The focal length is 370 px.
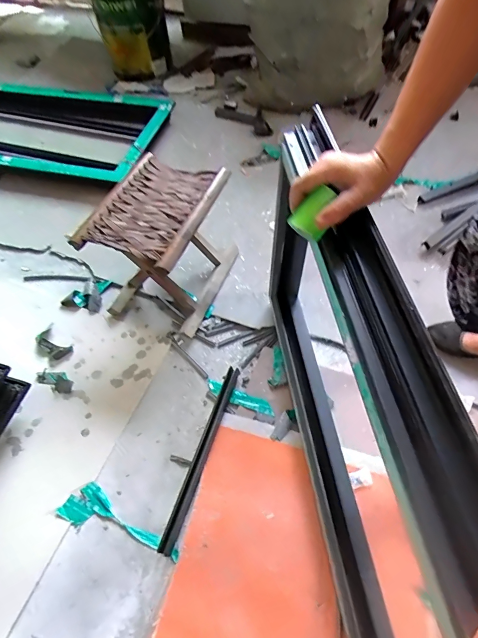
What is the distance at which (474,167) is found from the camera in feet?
4.632

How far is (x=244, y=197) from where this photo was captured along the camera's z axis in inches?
46.79

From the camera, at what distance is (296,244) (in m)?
0.772

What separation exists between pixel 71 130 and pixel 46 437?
1161 mm

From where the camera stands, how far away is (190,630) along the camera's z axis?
24.27 inches

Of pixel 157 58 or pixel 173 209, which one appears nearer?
pixel 173 209

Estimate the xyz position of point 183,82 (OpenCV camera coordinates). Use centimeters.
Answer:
(-23.4, -100.3, 158.5)

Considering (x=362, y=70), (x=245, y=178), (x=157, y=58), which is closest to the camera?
(x=245, y=178)

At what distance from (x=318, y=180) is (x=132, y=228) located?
482 millimetres

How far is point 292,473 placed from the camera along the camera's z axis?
0.754 metres

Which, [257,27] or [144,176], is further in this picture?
[257,27]

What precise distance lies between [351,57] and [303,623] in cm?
151.0

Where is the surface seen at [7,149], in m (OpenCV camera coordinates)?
(-0.891, -0.653, 1.436)

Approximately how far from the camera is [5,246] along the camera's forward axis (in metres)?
1.153

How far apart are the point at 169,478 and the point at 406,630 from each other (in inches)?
19.14

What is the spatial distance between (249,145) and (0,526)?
1294 millimetres

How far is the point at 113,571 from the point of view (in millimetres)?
686

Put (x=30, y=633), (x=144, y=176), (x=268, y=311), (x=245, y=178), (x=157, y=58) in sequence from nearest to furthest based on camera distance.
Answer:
(x=30, y=633), (x=144, y=176), (x=268, y=311), (x=245, y=178), (x=157, y=58)

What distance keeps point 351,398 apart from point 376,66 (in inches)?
50.77

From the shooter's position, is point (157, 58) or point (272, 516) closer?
point (272, 516)

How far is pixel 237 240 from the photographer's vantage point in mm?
1142

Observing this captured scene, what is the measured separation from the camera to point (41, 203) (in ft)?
3.955

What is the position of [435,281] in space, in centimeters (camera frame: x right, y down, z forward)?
(52.2, -10.0, 99.0)
